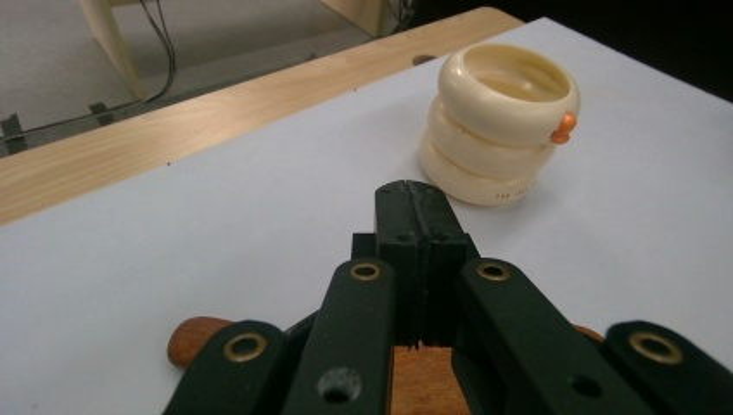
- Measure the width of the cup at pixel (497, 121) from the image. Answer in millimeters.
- Looks like 96 millimeters.
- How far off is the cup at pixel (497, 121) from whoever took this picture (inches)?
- I'd say 9.8 inches.
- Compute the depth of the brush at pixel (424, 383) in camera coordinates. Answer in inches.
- It's roughly 8.5 inches from the lens.
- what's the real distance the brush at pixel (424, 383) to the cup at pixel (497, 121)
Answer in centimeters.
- Best guess: 17.0 centimeters.
